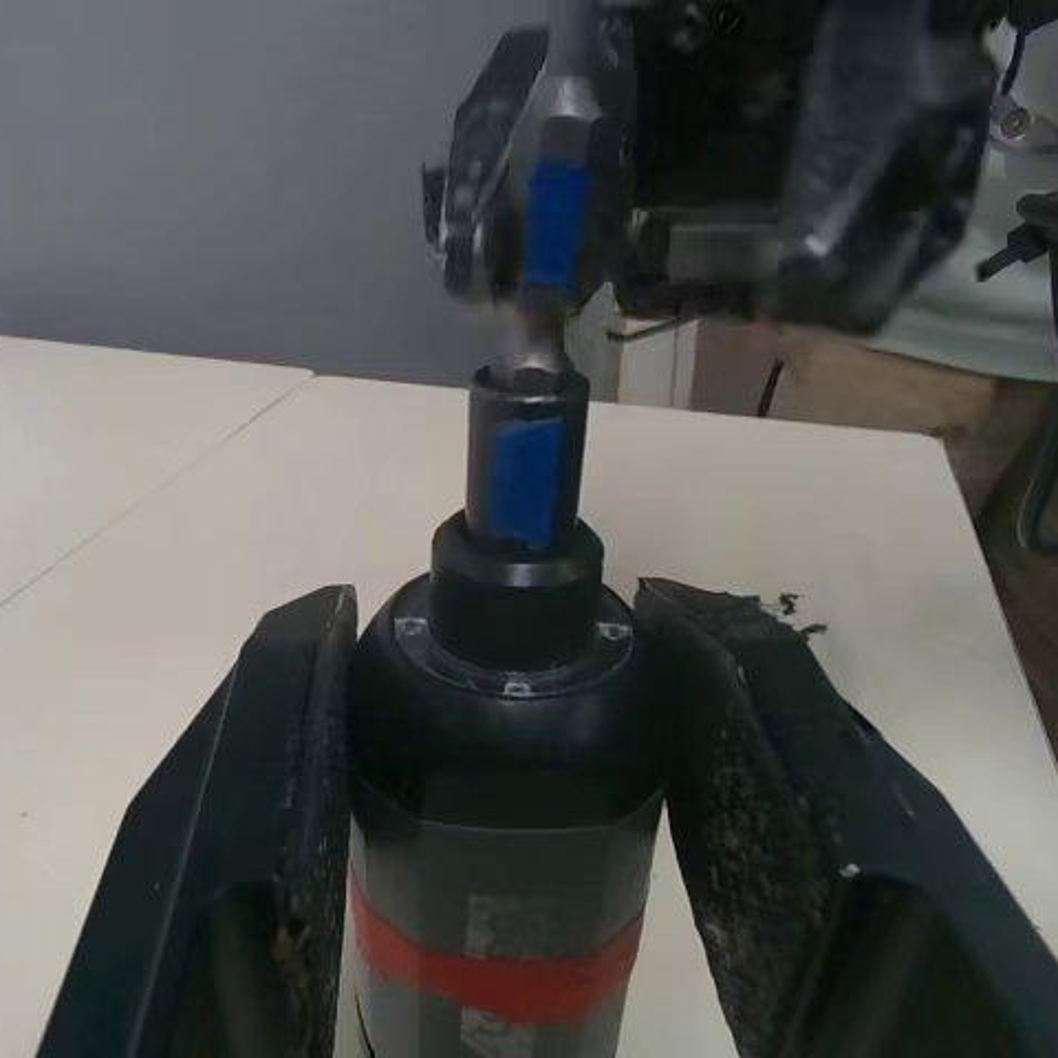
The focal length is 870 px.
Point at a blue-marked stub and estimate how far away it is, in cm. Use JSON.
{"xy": [525, 446], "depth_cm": 7.5}
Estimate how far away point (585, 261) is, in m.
0.074
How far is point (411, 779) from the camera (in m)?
0.080
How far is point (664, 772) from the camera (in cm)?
8.5
